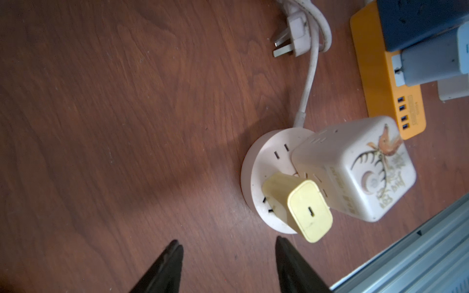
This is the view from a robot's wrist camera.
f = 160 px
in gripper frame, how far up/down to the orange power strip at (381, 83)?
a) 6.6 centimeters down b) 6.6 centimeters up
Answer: b
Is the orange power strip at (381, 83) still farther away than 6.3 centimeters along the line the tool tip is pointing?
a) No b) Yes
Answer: b
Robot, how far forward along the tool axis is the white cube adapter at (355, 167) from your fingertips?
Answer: 2.8 centimeters
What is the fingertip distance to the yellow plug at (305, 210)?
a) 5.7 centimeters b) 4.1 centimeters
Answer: a
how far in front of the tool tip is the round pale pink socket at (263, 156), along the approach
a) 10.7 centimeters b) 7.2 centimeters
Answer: b
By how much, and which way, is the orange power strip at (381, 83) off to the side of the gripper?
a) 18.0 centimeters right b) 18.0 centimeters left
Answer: a
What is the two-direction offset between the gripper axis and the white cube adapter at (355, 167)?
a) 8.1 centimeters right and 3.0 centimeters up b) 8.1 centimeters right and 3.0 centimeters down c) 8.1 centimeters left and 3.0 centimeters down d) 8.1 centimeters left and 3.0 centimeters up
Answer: a
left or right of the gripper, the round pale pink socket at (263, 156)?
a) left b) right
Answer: b
